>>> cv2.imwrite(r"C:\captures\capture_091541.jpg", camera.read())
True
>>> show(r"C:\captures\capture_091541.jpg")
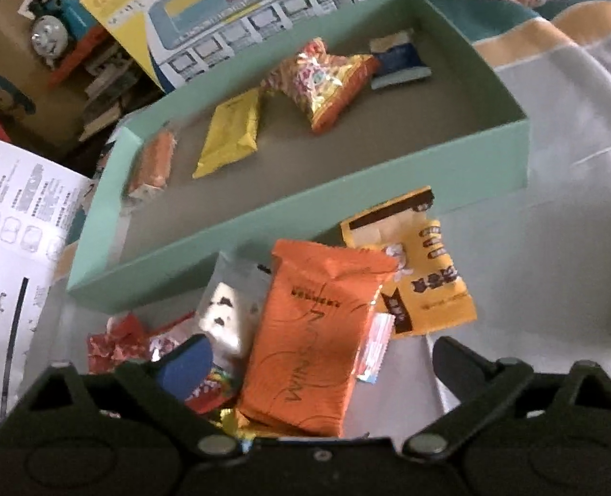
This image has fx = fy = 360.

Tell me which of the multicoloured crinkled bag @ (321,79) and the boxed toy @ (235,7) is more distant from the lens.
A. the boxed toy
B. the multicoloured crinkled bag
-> A.
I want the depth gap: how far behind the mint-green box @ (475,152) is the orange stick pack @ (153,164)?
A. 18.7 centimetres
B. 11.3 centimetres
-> A.
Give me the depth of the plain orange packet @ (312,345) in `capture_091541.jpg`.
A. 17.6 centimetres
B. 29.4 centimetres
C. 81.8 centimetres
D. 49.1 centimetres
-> A.
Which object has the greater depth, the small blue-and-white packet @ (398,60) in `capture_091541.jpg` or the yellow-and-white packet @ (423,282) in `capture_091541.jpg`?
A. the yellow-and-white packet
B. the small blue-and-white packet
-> B.
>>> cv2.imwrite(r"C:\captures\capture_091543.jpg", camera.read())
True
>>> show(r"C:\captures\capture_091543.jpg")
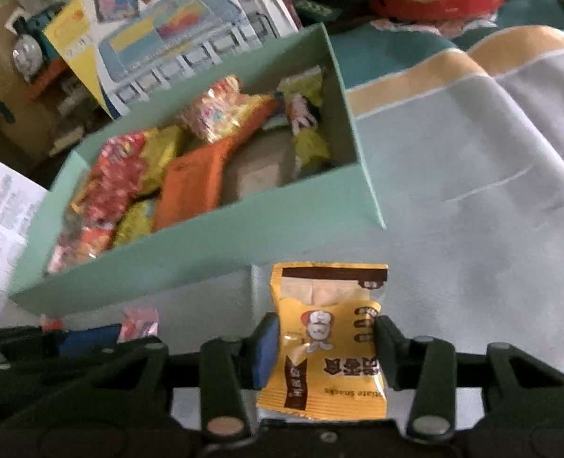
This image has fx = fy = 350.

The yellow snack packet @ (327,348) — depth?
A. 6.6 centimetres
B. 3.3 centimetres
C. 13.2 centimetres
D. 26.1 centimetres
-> C.
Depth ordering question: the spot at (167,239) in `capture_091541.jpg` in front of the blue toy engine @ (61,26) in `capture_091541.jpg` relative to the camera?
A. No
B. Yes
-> B.
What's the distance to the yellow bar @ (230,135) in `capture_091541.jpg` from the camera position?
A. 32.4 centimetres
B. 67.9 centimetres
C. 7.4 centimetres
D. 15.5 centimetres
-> A.
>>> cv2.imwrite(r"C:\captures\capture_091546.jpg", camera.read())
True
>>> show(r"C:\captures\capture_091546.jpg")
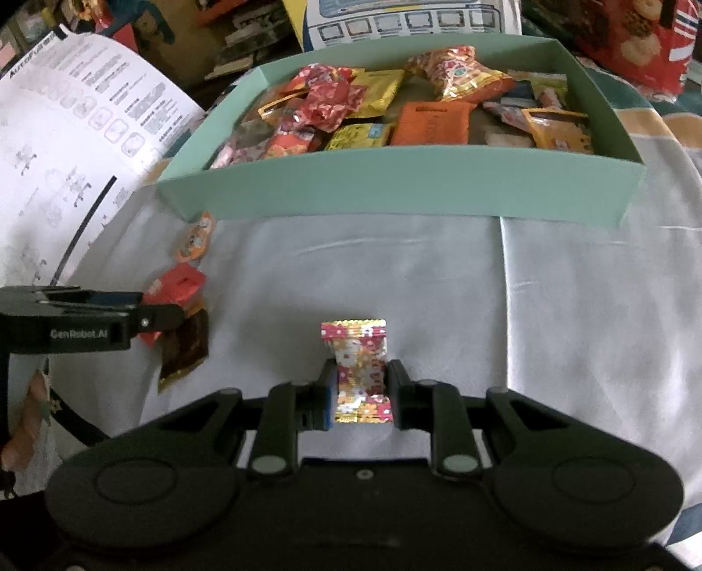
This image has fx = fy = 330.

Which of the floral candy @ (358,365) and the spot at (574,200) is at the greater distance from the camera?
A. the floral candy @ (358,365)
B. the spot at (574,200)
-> B.
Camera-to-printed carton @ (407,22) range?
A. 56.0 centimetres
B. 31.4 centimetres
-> B.
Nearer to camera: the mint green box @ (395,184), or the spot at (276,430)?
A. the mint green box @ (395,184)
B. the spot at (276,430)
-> B.
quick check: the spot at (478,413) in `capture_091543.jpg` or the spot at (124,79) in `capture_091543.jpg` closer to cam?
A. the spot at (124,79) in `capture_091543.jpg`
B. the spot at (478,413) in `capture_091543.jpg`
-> B.
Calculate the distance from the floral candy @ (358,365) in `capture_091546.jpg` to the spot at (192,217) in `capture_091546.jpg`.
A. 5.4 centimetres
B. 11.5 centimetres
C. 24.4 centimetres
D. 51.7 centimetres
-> C.
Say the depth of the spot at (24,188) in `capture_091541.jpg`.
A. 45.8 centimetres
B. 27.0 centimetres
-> A.
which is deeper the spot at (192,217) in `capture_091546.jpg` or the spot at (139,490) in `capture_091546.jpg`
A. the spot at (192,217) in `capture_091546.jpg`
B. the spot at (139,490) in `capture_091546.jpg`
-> A.
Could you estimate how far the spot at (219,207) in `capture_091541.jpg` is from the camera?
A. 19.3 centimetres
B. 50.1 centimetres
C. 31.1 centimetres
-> C.
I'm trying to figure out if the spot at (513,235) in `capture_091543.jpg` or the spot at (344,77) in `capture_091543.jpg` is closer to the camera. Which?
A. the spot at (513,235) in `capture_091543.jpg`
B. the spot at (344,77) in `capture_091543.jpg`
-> A.
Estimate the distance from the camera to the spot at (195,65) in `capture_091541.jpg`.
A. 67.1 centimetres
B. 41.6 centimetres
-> B.
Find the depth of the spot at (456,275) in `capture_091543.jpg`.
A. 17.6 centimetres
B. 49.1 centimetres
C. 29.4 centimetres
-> A.
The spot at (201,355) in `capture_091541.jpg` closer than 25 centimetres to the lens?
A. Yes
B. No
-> A.
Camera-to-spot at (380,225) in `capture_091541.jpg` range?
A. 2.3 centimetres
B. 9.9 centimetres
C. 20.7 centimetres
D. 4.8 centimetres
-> C.
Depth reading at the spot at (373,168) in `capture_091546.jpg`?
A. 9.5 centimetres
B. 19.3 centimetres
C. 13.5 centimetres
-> B.
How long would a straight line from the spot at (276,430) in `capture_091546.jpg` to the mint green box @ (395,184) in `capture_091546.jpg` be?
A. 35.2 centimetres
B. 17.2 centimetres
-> B.
